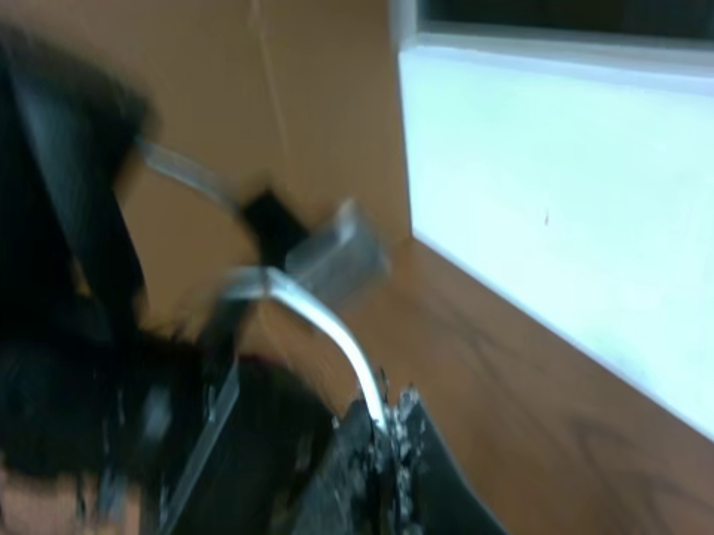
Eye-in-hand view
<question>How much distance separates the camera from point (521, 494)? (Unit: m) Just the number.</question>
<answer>0.486</answer>
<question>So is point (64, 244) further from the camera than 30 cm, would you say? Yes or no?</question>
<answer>No</answer>
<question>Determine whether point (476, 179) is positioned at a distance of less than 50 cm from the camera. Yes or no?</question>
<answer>No</answer>
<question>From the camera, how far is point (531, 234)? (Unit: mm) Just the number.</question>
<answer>662</answer>
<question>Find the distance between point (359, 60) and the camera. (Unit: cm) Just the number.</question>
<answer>78.8</answer>
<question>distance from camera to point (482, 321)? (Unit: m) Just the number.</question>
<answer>0.727</answer>
